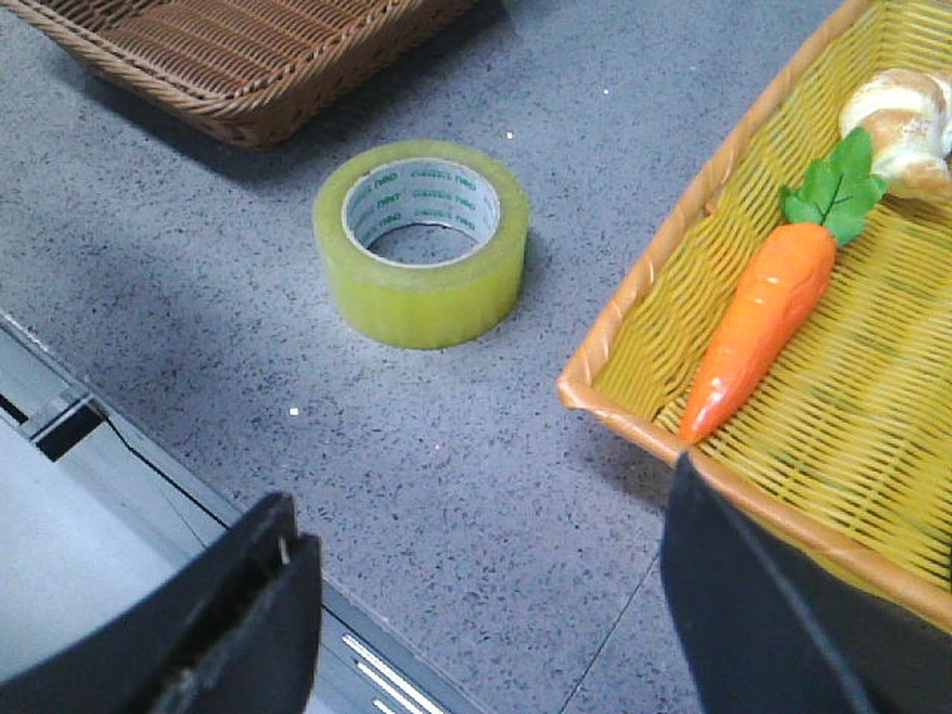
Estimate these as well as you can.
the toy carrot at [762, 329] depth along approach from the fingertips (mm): 230
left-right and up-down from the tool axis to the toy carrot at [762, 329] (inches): 5.2 to the right / 1.8 down
